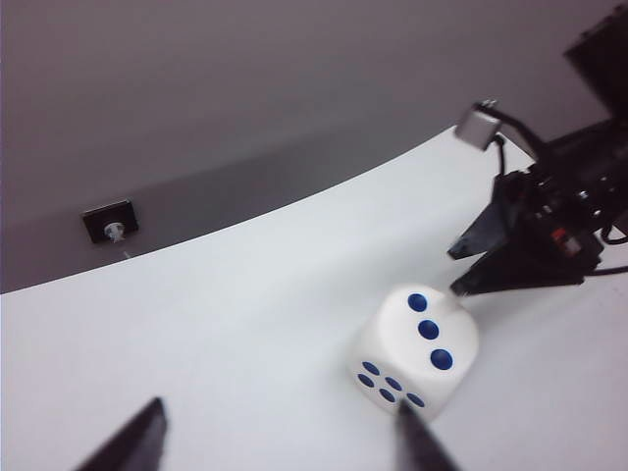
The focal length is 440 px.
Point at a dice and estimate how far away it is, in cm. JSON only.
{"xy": [417, 347], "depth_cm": 32.7}
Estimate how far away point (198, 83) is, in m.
0.723
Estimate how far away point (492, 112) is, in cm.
31.4
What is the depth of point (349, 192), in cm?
53.7
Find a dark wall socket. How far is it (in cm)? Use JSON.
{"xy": [111, 224], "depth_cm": 83.5}
